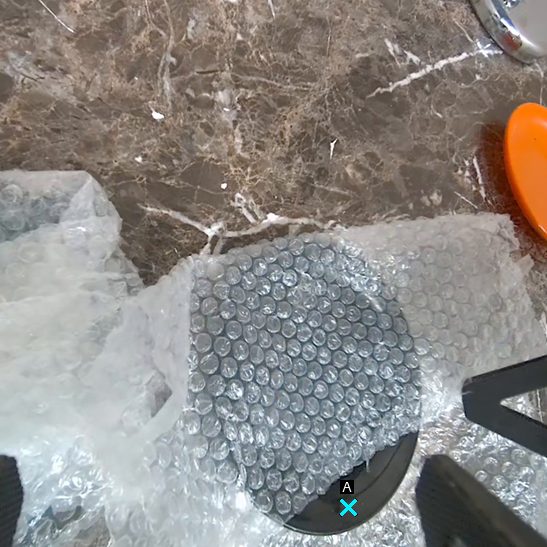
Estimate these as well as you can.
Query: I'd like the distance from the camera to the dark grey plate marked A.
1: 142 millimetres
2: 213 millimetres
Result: 2: 213 millimetres
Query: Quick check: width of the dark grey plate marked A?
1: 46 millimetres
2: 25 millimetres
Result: 2: 25 millimetres
